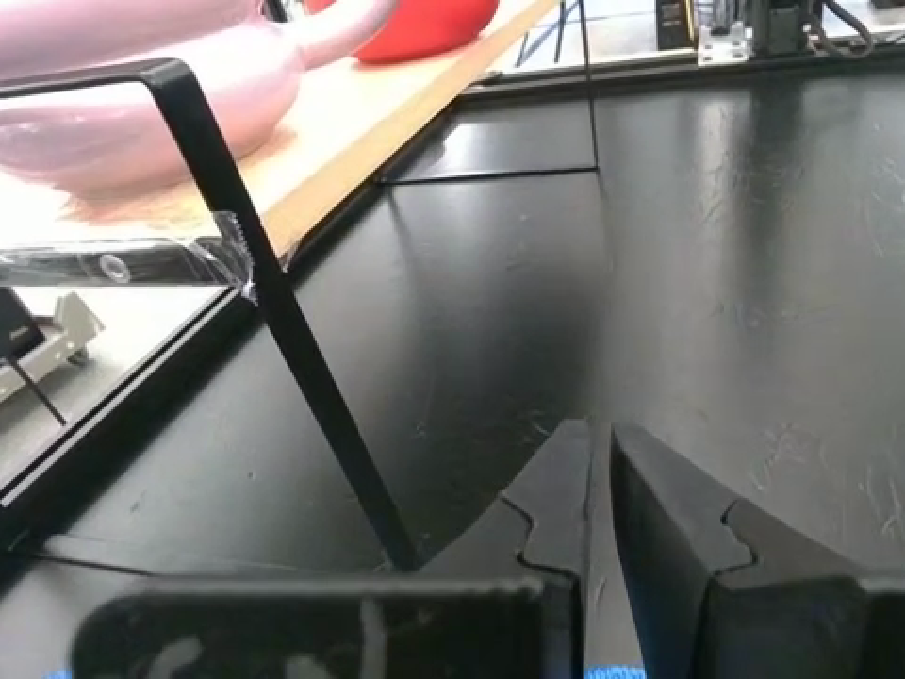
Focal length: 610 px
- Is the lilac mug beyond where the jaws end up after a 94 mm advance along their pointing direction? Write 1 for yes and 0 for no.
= 0
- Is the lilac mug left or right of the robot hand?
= left
